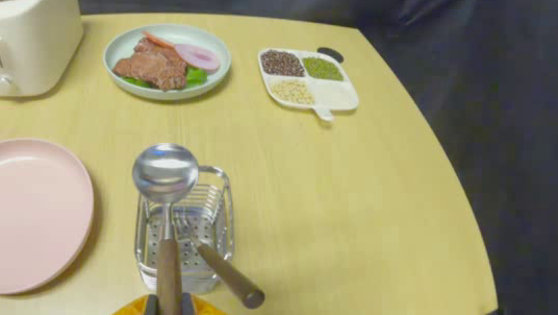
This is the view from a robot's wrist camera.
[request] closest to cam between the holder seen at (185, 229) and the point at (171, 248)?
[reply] That would be the point at (171, 248).
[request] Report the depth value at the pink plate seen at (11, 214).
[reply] The depth is 28.5 cm.
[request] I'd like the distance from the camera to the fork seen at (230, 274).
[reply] I'd estimate 19.7 cm.
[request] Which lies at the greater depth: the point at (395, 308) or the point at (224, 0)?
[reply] The more distant is the point at (224, 0).
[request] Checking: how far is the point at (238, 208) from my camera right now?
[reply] The point at (238, 208) sits about 37.9 cm away.
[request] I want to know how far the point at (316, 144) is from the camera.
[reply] Around 48.1 cm.
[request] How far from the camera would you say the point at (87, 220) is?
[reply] Roughly 29.0 cm.
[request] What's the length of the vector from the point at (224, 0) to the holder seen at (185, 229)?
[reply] I get 64.4 cm.
